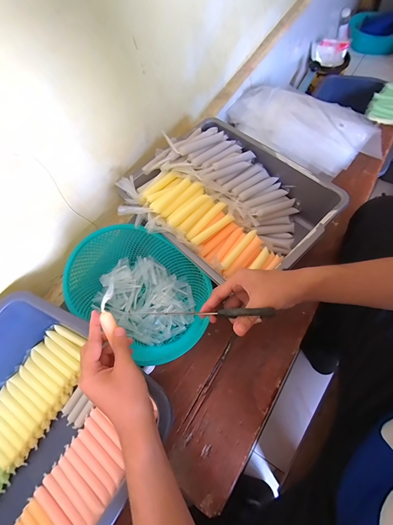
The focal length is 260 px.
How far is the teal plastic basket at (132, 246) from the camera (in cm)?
54.3
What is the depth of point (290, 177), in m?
0.510
